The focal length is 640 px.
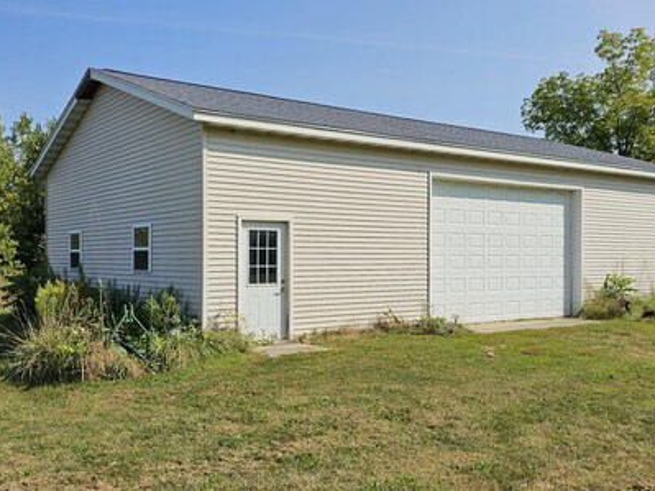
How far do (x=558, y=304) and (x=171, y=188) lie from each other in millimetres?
9008

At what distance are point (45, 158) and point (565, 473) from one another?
13.7 metres

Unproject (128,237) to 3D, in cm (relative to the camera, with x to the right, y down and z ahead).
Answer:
(-362, -15, 1169)

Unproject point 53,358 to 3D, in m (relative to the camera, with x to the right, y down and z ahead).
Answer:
(-3.21, 1.33, 7.51)

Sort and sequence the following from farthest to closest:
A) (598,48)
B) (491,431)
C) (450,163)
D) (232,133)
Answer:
(598,48) > (450,163) > (232,133) > (491,431)

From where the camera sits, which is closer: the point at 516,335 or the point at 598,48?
the point at 516,335

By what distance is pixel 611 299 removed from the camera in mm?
14214

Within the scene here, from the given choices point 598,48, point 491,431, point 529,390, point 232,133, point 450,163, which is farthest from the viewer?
point 598,48

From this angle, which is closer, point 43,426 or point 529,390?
point 43,426

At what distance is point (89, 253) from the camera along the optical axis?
43.8 ft

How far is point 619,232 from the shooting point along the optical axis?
1513cm

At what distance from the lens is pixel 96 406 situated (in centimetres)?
628

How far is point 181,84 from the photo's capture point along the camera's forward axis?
12.5 metres

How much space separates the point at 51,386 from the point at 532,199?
1033cm

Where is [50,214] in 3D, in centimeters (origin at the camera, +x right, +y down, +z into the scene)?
(-667, -75, 1544)

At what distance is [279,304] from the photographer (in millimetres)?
10309

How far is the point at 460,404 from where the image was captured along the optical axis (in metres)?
6.20

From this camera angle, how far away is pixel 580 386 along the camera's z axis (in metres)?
6.98

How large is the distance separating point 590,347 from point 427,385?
4.00 metres

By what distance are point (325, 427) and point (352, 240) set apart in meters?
5.81

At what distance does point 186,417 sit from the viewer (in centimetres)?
581

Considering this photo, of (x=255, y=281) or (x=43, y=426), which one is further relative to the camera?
(x=255, y=281)

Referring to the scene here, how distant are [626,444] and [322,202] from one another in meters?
6.60
